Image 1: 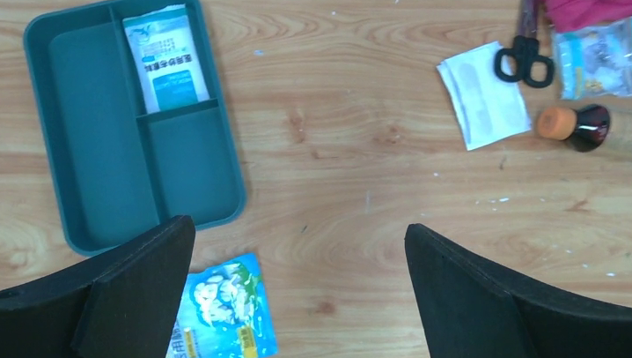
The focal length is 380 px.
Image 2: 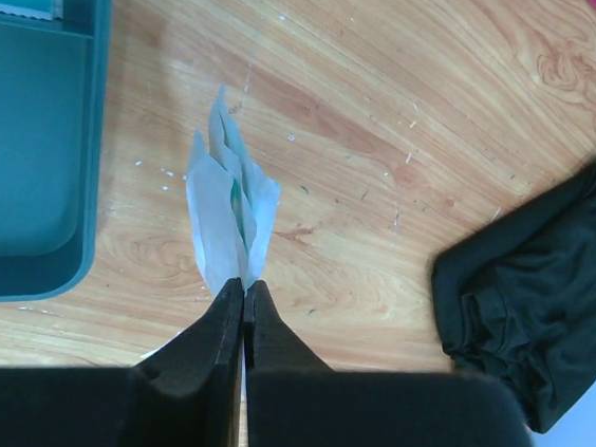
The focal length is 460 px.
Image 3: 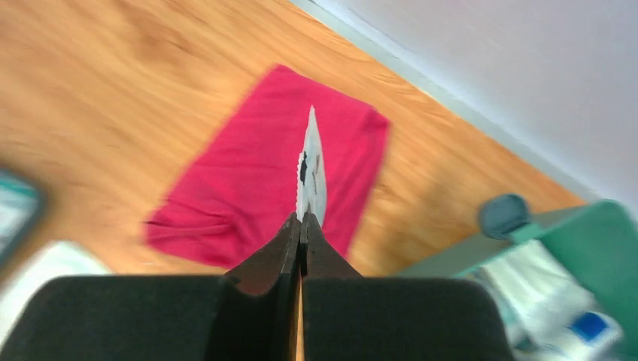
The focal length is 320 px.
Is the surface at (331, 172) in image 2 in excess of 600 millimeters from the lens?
no

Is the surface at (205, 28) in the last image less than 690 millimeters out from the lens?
yes

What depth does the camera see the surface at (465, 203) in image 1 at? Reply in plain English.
The distance from the camera to the surface at (465, 203) in image 1 is 366 millimeters.

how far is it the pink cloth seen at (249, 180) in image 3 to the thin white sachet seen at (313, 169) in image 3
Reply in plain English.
Going straight from the pink cloth seen at (249, 180) in image 3 to the thin white sachet seen at (313, 169) in image 3 covers 195 millimeters.

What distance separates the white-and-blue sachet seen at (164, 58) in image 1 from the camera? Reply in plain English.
By my estimate, the white-and-blue sachet seen at (164, 58) in image 1 is 347 millimeters from the camera.

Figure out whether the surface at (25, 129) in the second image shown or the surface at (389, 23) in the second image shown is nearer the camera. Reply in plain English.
Comparing the surface at (389, 23) in the second image shown and the surface at (25, 129) in the second image shown, the smaller distance from the camera belongs to the surface at (25, 129) in the second image shown.

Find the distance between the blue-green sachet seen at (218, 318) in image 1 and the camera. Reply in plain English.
The distance from the camera to the blue-green sachet seen at (218, 318) in image 1 comes out to 327 millimeters.

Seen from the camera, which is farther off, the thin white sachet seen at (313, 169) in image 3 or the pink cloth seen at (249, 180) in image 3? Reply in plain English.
Of the thin white sachet seen at (313, 169) in image 3 and the pink cloth seen at (249, 180) in image 3, the one with the larger depth is the pink cloth.

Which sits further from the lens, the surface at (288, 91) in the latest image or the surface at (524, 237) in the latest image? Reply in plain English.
As for the surface at (524, 237) in the latest image and the surface at (288, 91) in the latest image, the farther away is the surface at (288, 91) in the latest image.

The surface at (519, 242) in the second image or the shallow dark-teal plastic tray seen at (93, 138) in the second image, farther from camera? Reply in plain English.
Comparing the shallow dark-teal plastic tray seen at (93, 138) in the second image and the surface at (519, 242) in the second image, the more distant object is the surface at (519, 242) in the second image.

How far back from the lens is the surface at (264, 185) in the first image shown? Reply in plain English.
By my estimate, the surface at (264, 185) in the first image shown is 352 millimeters from the camera.

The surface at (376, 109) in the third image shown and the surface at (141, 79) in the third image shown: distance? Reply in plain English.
distance from the surface at (376, 109) in the third image shown to the surface at (141, 79) in the third image shown is roughly 275 millimeters

